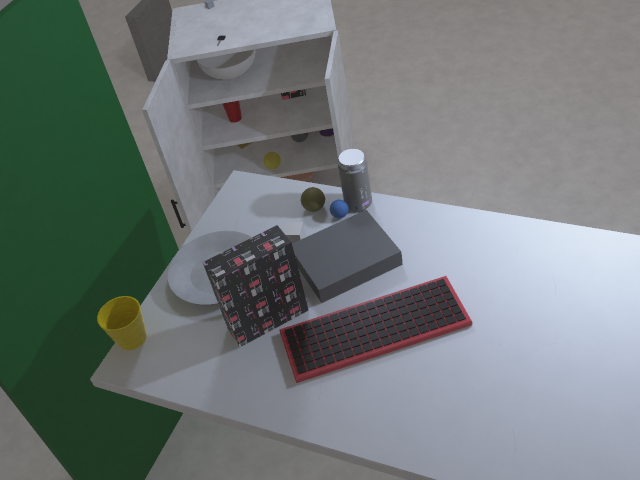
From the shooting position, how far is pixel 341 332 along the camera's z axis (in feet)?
4.991

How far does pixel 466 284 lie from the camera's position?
1.581 metres

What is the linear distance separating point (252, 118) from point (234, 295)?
4.421 feet

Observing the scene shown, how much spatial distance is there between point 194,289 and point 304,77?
1.074 m

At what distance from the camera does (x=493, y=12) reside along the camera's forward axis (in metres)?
3.944

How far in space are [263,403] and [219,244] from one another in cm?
44.0

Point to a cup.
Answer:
(121,317)

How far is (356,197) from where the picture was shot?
1.740 metres

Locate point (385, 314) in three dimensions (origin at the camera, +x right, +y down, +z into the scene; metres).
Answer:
(0.129, 0.147, 1.536)

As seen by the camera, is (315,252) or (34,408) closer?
(315,252)

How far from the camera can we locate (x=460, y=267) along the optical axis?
5.297 feet

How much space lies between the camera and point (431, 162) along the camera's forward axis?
321.0cm

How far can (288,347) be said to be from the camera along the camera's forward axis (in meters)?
1.519

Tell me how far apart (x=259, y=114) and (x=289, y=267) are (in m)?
1.322

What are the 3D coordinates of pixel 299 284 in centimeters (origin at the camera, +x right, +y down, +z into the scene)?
(-4.0, 8.8, 153.3)

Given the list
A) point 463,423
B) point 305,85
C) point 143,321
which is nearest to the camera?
point 463,423

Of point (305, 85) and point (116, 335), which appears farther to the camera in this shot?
point (305, 85)

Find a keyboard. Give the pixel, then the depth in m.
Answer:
[373,328], 1.516 m

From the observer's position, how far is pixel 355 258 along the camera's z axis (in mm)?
1619
